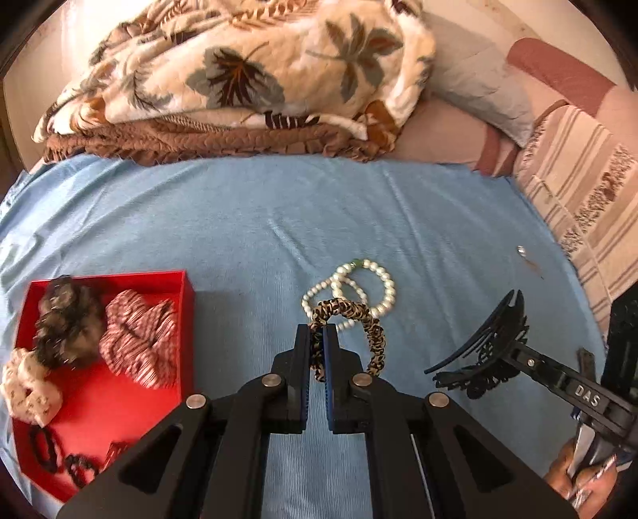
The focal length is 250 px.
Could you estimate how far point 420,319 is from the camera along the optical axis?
0.774 ft

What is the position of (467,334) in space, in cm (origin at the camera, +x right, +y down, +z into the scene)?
(16.9, 7.5, 23.1)

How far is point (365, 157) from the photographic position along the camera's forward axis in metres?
0.402

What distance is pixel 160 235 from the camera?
9.63 inches

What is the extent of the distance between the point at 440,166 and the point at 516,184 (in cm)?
27.5

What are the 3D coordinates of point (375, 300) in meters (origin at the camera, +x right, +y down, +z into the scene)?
(0.059, 0.033, 0.242)

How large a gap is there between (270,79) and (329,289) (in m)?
0.290

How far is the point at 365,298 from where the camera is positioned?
0.790 feet

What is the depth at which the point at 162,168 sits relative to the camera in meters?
0.319

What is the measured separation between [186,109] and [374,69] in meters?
0.295

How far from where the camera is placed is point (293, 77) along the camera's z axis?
26.5cm

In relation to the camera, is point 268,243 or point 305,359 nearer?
point 305,359

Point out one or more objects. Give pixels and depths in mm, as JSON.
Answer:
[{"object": "red tray", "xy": [187, 303], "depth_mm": 185}, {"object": "leopard scrunchie", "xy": [351, 331], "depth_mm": 220}]

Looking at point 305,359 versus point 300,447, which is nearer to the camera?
point 305,359

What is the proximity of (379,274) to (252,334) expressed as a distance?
14.4 cm

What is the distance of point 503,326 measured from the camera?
0.148 m

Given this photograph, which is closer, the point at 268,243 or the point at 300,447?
the point at 300,447

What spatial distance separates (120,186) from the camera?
0.282 metres
